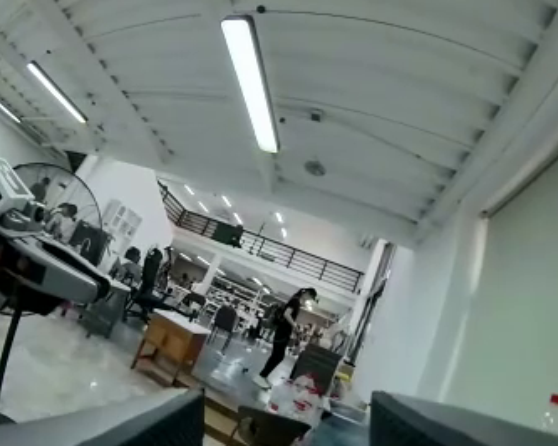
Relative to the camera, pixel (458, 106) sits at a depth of 4.9 feet.
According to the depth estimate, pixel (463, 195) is 6.2 feet from the camera.
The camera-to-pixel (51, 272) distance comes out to 0.6 feet.
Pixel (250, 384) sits 10.0 feet from the camera.
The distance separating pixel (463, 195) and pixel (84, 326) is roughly 14.9 feet.
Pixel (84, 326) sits 8.9 feet from the camera.
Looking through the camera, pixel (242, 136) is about 9.6 feet away.
